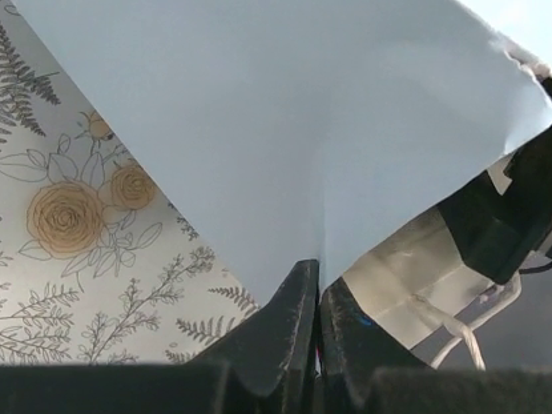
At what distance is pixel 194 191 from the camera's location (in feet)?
0.577

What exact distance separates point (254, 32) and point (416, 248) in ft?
0.383

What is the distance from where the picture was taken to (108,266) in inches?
11.97

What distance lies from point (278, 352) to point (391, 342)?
2.0 centimetres

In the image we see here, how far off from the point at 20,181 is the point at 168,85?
0.140 meters

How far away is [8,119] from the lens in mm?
273

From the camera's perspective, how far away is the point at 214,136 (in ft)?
0.540

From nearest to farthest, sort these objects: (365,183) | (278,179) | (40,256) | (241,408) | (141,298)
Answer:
(241,408) → (365,183) → (278,179) → (40,256) → (141,298)

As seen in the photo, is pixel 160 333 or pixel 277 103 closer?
pixel 277 103

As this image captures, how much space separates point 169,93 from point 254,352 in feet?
0.376

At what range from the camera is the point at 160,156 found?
0.186 m

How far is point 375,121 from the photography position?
0.122m

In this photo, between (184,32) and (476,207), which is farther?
(476,207)

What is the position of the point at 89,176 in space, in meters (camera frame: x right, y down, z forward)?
(-0.102, -0.017, 0.298)

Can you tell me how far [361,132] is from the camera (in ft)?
0.413

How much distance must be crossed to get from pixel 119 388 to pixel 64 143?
0.918ft

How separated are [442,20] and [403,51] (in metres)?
0.011

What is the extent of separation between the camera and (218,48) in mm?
155

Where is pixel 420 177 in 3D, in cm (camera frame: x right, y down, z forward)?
(3.3, -0.7, 11.6)

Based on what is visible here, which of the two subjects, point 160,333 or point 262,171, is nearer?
point 262,171

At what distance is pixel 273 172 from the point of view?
0.488 ft

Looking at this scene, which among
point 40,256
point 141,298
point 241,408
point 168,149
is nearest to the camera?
point 241,408

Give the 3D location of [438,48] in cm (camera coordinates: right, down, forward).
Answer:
(3.4, -3.4, 10.8)
